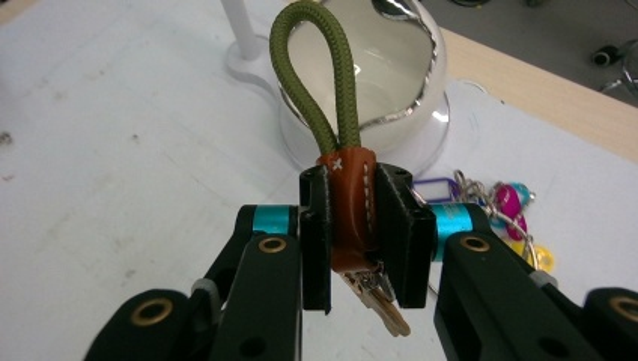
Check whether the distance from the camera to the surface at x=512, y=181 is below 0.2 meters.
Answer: No.
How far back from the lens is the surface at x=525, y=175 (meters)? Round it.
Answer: Approximately 0.29 meters.
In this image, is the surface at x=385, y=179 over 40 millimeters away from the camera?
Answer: Yes.
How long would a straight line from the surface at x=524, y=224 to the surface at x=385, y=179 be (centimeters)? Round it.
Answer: Approximately 23 centimeters.
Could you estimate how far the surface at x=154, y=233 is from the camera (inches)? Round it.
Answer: Approximately 12 inches.
